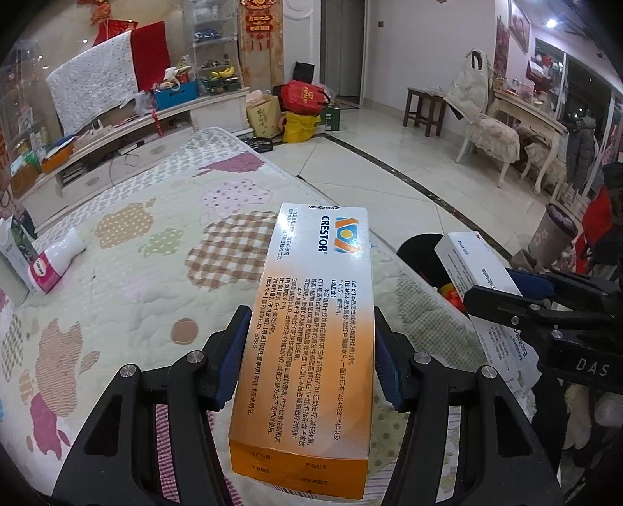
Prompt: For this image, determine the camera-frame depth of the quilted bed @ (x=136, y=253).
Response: The depth is 236 mm.

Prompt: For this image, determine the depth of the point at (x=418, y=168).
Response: The depth is 1504 mm.

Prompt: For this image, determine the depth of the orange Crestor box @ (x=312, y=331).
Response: The depth is 99 mm.

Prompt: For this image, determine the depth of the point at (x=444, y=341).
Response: The depth is 169 mm.

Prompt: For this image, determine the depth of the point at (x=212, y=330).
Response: The depth is 179 mm.

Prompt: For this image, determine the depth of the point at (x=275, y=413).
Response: The depth is 76 mm.

